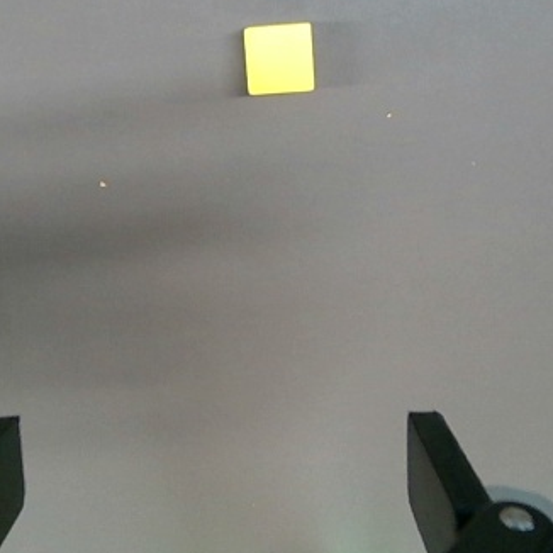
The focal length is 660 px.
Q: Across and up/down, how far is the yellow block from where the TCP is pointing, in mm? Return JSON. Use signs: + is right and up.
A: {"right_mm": 29, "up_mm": 124}
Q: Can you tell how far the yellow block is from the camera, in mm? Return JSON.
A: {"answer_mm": 491}
